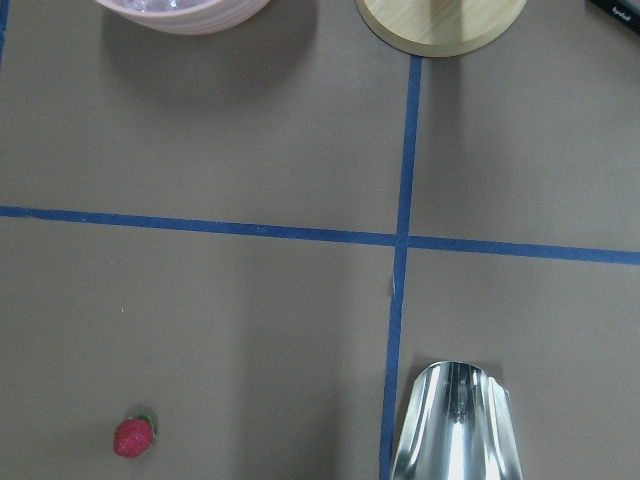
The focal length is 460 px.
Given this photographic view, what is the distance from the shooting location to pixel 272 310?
1.298ft

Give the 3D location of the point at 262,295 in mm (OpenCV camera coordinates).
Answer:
(-51, 49, 397)

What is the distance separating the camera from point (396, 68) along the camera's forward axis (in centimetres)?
39.5

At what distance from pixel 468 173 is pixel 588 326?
0.501ft

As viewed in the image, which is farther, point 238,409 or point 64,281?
point 64,281

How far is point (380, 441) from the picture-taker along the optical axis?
377 mm

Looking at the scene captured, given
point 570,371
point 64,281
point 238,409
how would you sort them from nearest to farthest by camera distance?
point 570,371, point 238,409, point 64,281

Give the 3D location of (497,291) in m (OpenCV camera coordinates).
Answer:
(0.142, 0.043, 0.373)

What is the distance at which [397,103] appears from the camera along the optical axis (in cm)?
39.3

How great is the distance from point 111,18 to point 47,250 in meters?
0.224

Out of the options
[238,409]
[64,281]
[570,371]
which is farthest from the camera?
[64,281]

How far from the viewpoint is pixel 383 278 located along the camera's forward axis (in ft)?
1.264

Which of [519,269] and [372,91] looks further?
[372,91]

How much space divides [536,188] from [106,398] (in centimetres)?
40.9

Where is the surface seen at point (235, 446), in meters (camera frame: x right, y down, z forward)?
(-0.073, 0.177, 0.392)

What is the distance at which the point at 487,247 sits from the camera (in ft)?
1.234

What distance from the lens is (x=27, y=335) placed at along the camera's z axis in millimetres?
423

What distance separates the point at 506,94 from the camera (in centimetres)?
38.2

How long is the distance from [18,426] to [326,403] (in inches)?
11.16

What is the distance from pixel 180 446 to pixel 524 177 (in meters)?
0.367

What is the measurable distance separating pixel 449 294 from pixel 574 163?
0.477ft

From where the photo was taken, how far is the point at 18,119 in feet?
1.436

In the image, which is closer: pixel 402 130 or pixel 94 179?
pixel 402 130
